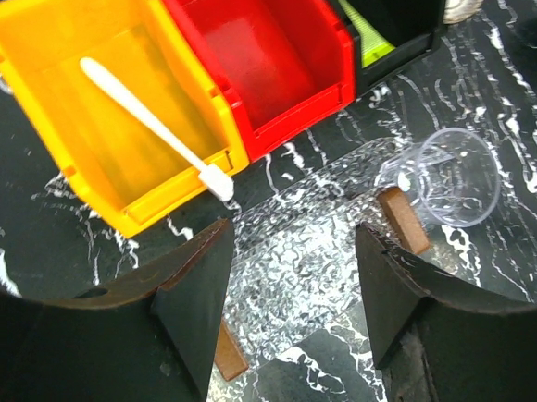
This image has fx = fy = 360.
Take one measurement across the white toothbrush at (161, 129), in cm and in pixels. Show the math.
Physical span ≈ 18.3 cm
Edge pixels: (83, 57), (233, 196)
Apparent span = √((233 − 83)² + (196 − 57)²) = 205 px
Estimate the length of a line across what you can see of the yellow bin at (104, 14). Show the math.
Physical span ≈ 11.9 cm
Edge pixels: (40, 135), (187, 45)
Apparent span = √((187 − 40)² + (135 − 45)²) = 172 px
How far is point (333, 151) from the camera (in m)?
0.375
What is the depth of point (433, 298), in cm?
7.0
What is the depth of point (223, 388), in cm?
32.3
